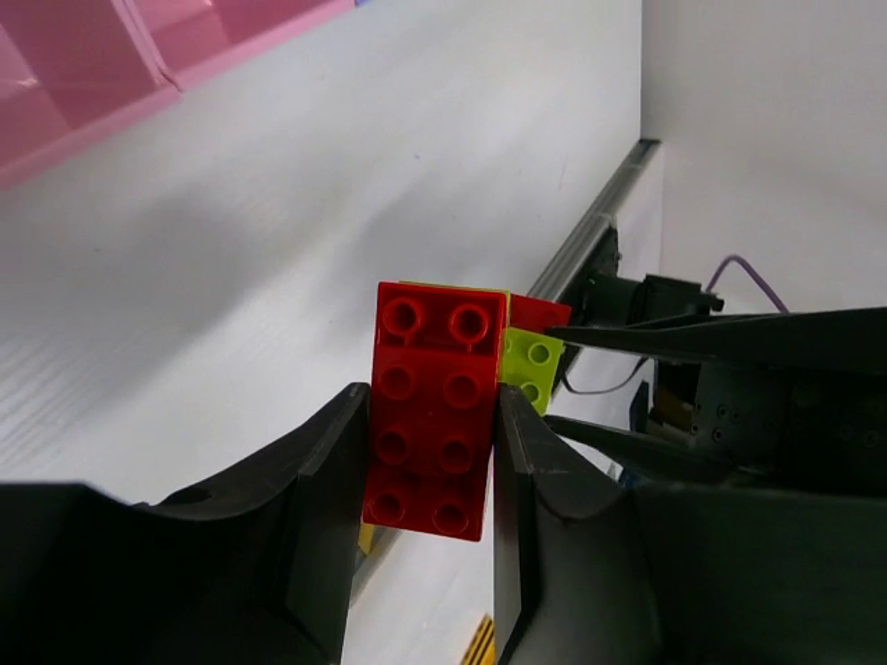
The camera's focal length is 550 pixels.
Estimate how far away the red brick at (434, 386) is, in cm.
13.9
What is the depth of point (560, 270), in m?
0.568
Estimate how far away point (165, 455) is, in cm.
24.8
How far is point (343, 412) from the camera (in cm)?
12.0
